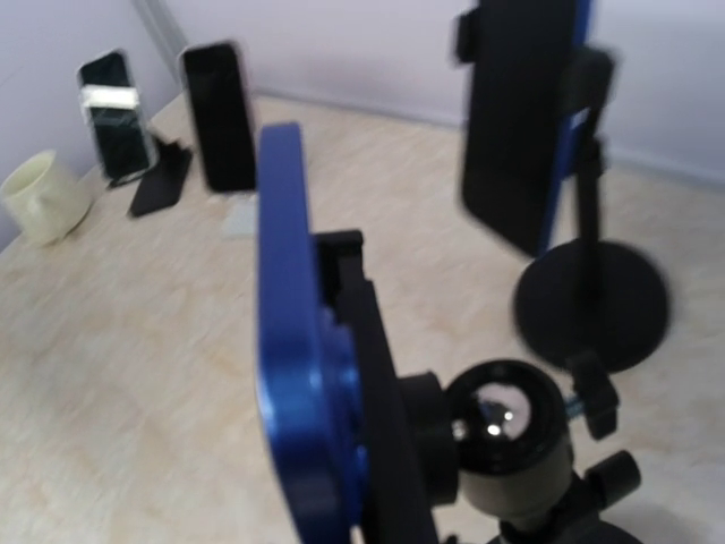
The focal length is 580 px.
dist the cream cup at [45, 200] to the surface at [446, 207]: 501 mm
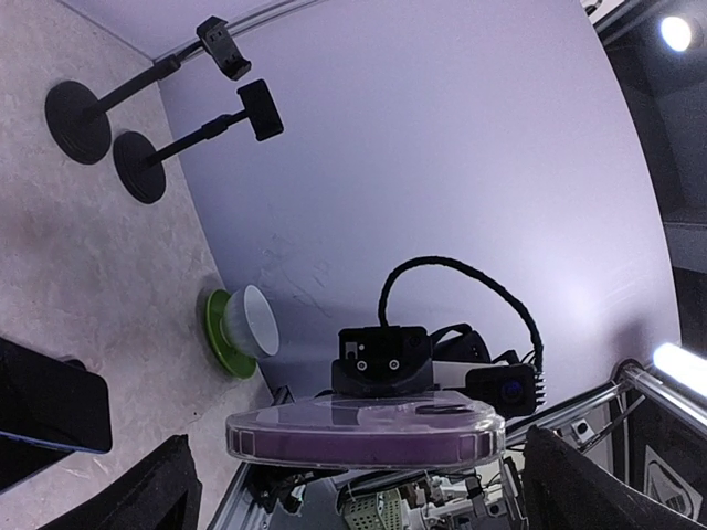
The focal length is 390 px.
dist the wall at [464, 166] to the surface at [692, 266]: 2677 mm
